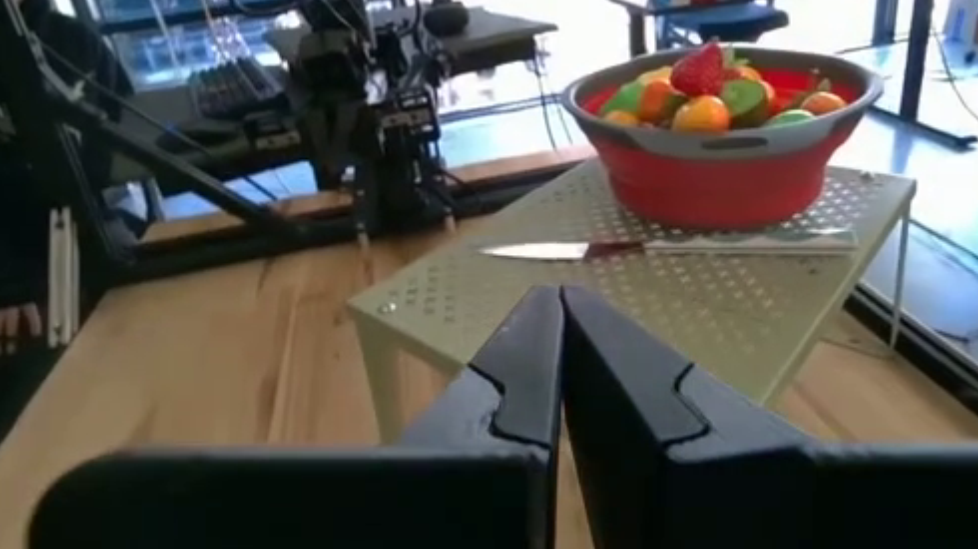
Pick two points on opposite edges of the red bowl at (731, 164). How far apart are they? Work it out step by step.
Physical span ≈ 14.7 cm
Edge pixels: (587, 136), (849, 136)
Span in pixels = 849 - 587 = 262 px
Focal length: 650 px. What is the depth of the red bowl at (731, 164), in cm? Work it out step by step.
Depth = focal length × physical span / span in pixels = 650 × 14.7 / 262 = 36.5 cm
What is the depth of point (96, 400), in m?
0.574
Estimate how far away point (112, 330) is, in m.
0.681
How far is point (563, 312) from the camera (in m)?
0.092
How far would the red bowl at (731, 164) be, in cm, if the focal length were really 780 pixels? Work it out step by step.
Depth = focal length × physical span / span in pixels = 780 × 14.7 / 262 = 43.8 cm
